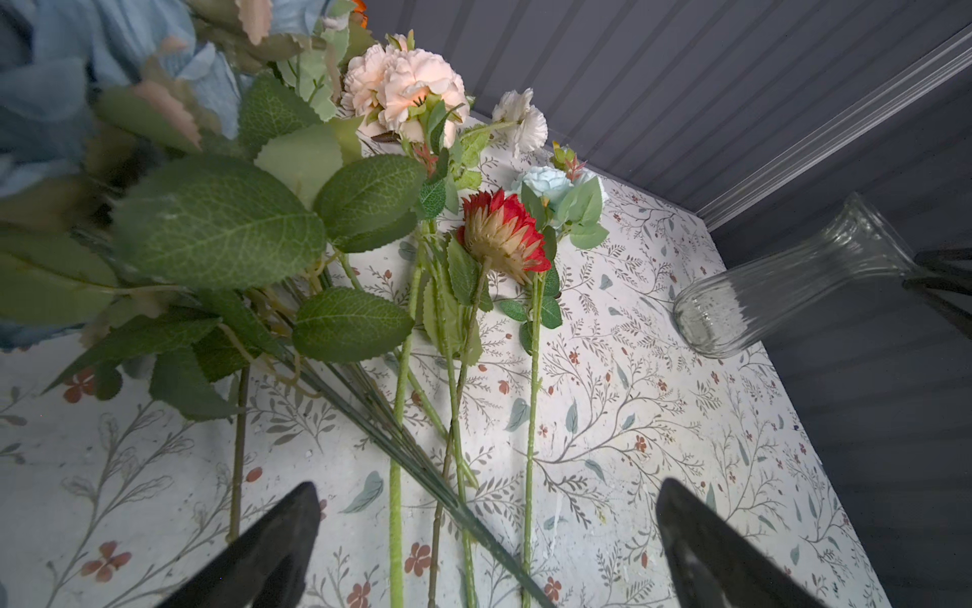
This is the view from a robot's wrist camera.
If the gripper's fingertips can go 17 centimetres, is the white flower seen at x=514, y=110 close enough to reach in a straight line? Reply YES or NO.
NO
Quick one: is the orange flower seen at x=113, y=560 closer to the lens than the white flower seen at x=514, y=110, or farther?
closer
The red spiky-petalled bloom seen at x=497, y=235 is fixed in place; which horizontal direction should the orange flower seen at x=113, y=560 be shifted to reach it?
right
